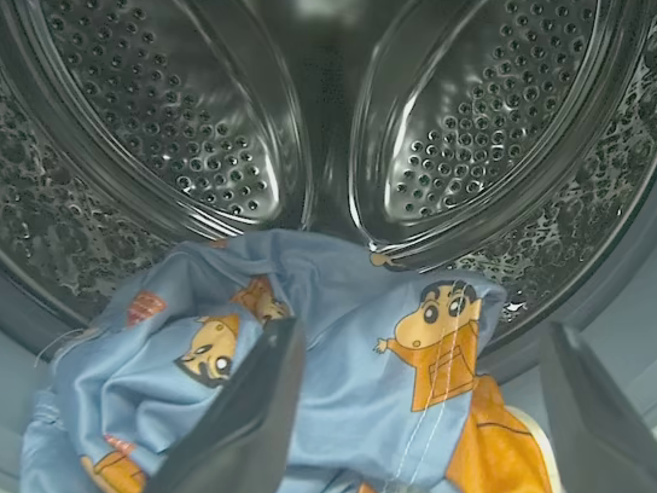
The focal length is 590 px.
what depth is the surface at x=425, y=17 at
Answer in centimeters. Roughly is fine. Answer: about 43 cm
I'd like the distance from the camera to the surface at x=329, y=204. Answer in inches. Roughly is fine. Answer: about 20 in
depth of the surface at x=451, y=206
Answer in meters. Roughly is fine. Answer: about 0.52 m
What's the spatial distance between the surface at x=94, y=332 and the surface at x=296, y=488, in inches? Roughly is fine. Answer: about 4 in
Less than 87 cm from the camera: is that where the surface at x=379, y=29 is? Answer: yes
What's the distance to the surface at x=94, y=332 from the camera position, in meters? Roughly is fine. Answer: about 0.23 m
